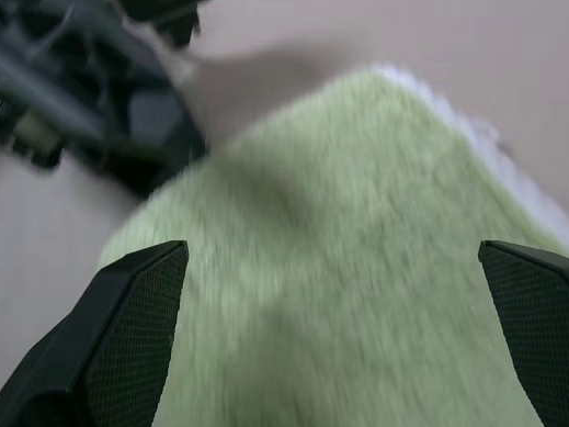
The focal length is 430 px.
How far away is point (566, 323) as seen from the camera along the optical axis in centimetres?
7.1

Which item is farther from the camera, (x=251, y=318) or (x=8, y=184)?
(x=8, y=184)

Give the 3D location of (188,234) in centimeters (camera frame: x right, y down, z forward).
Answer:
(-3.1, 0.7, 14.1)

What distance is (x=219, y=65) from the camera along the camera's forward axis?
21.2 centimetres

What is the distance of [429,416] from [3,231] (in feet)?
0.587

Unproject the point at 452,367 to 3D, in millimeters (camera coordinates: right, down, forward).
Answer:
(45, 41, 115)

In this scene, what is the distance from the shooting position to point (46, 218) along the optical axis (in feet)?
0.607

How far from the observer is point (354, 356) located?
11.8 cm

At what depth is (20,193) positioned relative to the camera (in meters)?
0.195

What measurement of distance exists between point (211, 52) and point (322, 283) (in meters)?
0.144

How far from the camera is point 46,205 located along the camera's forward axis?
0.619 ft

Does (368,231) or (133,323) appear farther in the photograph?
(368,231)

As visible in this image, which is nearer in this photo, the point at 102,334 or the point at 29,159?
the point at 102,334

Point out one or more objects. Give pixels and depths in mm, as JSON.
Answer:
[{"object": "cloth", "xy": [360, 276], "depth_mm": 128}]

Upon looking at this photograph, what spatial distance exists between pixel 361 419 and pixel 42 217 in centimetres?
15.3

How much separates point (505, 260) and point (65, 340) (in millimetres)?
84

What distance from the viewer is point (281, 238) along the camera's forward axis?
0.450ft

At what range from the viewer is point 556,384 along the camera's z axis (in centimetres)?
7.4
